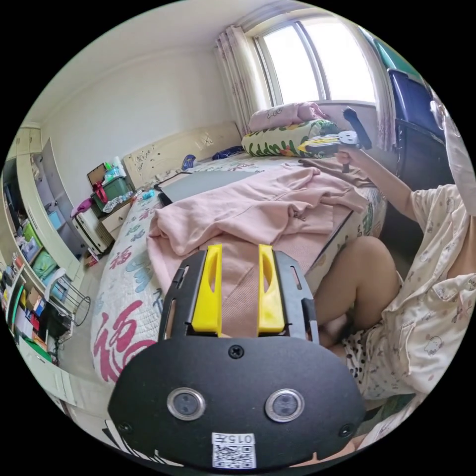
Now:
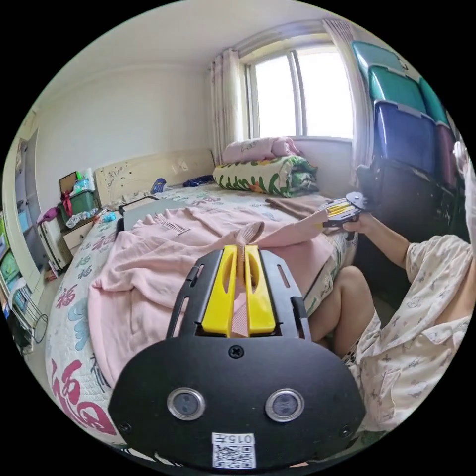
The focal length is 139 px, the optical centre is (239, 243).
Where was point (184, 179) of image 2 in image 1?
[213, 152]
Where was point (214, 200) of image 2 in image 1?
[248, 165]
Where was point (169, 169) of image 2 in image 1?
[194, 146]
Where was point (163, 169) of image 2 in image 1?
[190, 146]
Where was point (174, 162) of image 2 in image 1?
[197, 139]
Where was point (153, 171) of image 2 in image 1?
[181, 149]
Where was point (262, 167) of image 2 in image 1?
[291, 132]
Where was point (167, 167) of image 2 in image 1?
[192, 144]
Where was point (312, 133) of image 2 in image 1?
[335, 97]
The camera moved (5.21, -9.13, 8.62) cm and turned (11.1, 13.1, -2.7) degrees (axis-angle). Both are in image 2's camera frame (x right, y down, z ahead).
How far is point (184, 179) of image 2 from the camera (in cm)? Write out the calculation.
Match in image 1: (213, 152)
Lens distortion: too large to triangulate
Depth by eye ~ 233.7 cm
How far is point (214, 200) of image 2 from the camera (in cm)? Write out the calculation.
Match in image 1: (248, 165)
Lens distortion: too large to triangulate
Depth by eye ~ 108.0 cm
